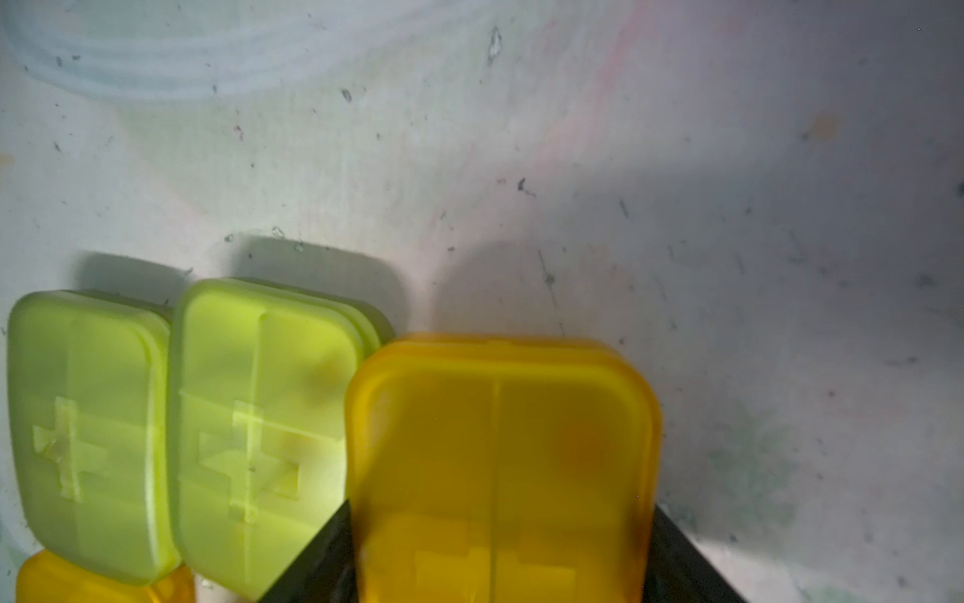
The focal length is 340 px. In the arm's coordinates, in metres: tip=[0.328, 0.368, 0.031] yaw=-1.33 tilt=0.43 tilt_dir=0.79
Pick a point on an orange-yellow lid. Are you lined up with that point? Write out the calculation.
Orange-yellow lid: pixel (450, 493)
Where the gripper would land: (487, 504)
Offset right in the picture ≈ -0.004 m
Offset up in the picture ≈ 0.012 m
Picture right, in the arm's axes = (cos(yaw), sin(yaw)) = (cos(-1.33), sin(-1.33)) = (0.238, -0.971)
Picture up, in the arm's axes = (-sin(yaw), cos(yaw)) = (0.971, 0.238)
Move = offset right × picture right + offset up × picture up = -0.004 × (0.238, -0.971) + 0.012 × (0.971, 0.238) = (0.011, 0.007) m
New position = tip + move = (0.328, 0.368) + (0.011, 0.007) = (0.339, 0.375) m
Distance to move = √(0.011² + 0.007²) = 0.013 m
Lined up (within 0.02 m)? 0.013 < 0.02, so yes
